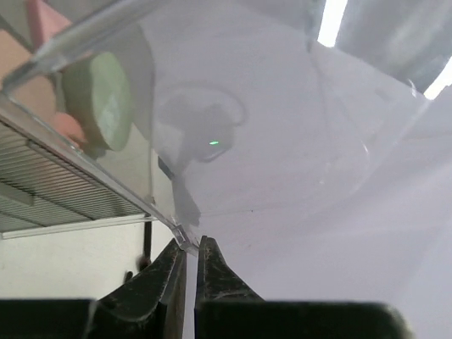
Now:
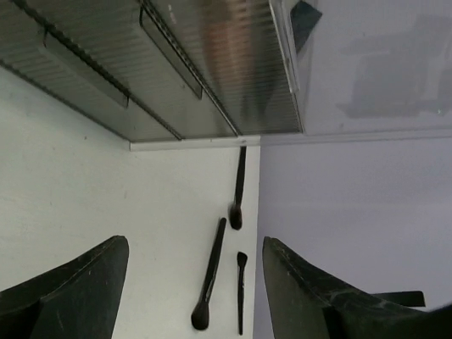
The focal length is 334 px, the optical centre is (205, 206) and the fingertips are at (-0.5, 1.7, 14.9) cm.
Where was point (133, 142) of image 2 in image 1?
[4, 232]
